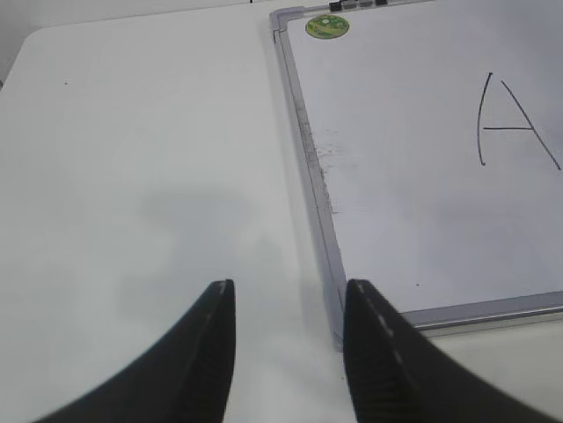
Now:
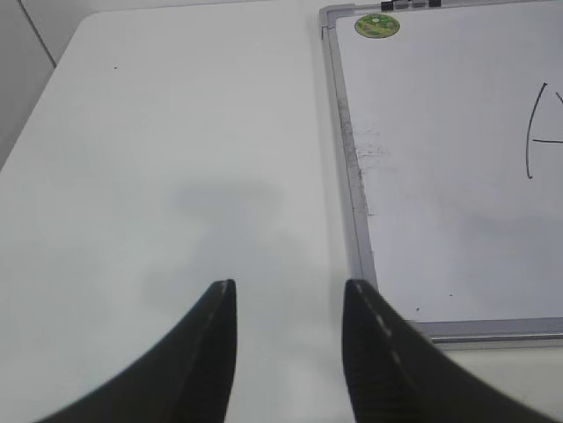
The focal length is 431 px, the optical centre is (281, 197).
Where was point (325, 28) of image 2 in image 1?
[276, 32]
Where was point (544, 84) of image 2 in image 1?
[490, 73]
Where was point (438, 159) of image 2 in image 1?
[396, 153]
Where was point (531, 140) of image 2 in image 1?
[482, 128]
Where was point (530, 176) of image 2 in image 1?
[483, 163]
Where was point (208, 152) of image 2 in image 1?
[167, 164]
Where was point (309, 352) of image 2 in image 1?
[284, 355]
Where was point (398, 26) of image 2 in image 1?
[347, 26]
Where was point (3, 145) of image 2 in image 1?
out of view
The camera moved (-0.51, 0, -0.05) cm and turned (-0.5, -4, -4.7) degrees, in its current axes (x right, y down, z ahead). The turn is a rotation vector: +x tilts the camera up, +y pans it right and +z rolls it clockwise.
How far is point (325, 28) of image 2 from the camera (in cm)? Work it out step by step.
Match in image 1: (276, 32)
Lens distortion: small
With the camera's turn undone = (276, 32) rotated by (0.5, 4, 4.7) degrees = (320, 29)
Disparity in x = 320 - 325 = -5 px, too small to triangulate
Estimated depth ≈ 54.8 cm
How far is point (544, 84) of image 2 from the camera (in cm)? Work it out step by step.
Match in image 1: (490, 73)
Lens distortion: small
With the camera's turn undone = (490, 73) rotated by (0.5, 4, 4.7) degrees = (539, 84)
Disparity in x = 539 - 544 = -5 px, too small to triangulate
Estimated depth ≈ 45.5 cm
